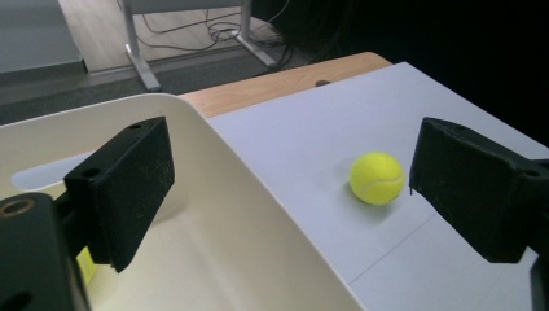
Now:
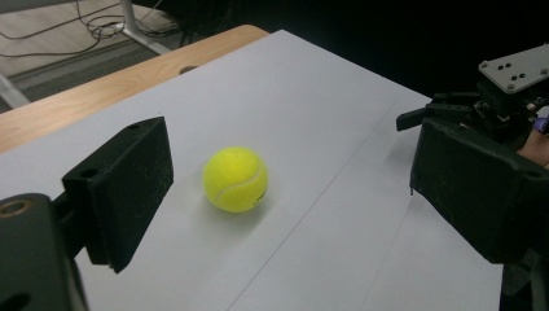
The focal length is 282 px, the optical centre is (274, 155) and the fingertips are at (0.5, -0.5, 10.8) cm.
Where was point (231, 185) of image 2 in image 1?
[380, 181]
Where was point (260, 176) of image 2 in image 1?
[402, 179]
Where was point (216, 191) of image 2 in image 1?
[366, 183]
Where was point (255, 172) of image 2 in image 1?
[399, 175]
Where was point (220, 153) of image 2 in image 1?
[372, 154]
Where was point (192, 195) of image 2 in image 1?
[334, 183]
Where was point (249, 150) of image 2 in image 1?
[393, 157]
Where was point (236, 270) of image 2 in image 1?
[369, 248]
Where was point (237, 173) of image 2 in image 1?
[386, 172]
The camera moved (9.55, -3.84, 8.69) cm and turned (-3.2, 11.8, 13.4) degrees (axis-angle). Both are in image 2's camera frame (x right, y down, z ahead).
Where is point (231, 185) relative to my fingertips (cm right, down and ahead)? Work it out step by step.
Same point in image 1: (380, 181)
Lens distortion: small
With the camera's turn undone = (380, 181) rotated by (3.2, -11.8, -13.4) degrees = (319, 147)
Parallax in x = 319 - 231 = 88 px
Pixels from centre = 319 - 274 = 45 px
Depth = (focal length × move right - pixels from centre × move ahead) / parallax = (282 × 9.55 - 45 × 8.69) / 88 = (2693.1 - 391.05) / 88 = 2302.05 / 88 = 26.2 cm
Right of the camera = (x - centre x) × depth / focal length = (231 - 274) × 26.2 / 282 = -4.0 cm
Down from the camera = (y - centre y) × depth / focal length = (185 - 155) × 26.2 / 282 = 2.8 cm
Offset = (right, down, depth) - fingertips = (-4.0, 2.8, 26.2) - (0.5, -0.5, 10.8) = (-4.5, 3.3, 15.4) cm
Would closing now pinch that exact spot? no
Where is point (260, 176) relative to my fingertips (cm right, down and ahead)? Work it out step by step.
Same point in image 1: (402, 179)
Lens distortion: small
With the camera's turn undone = (402, 179) rotated by (3.2, -11.8, -13.4) degrees = (338, 140)
Parallax in x = 338 - 260 = 78 px
Pixels from centre = 338 - 274 = 64 px
Depth = (focal length × move right - pixels from centre × move ahead) / parallax = (282 × 9.55 - 64 × 8.69) / 78 = (2693.1 - 556.16) / 78 = 2136.94 / 78 = 27.4 cm
Right of the camera = (x - centre x) × depth / focal length = (260 - 274) × 27.4 / 282 = -1.4 cm
Down from the camera = (y - centre y) × depth / focal length = (176 - 155) × 27.4 / 282 = 2.0 cm
Offset = (right, down, depth) - fingertips = (-1.4, 2.0, 27.4) - (0.5, -0.5, 10.8) = (-1.9, 2.5, 16.6) cm
Would closing now pinch that exact spot? no
